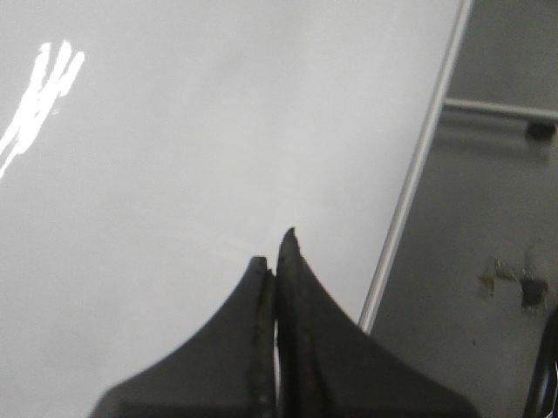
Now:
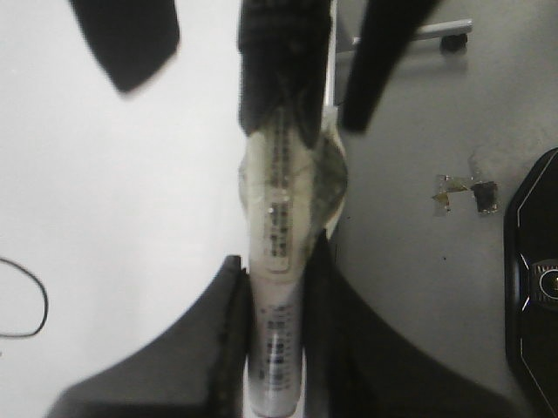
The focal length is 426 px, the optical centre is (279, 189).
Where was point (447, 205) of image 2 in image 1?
[491, 290]
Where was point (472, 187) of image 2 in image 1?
[521, 280]
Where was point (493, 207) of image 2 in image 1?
[538, 307]
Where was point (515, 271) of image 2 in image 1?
[545, 378]
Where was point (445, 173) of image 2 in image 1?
[498, 257]
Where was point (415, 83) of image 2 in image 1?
[490, 162]
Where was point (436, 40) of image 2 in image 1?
[522, 123]
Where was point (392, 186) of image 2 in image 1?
[440, 254]
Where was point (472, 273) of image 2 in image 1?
[499, 367]
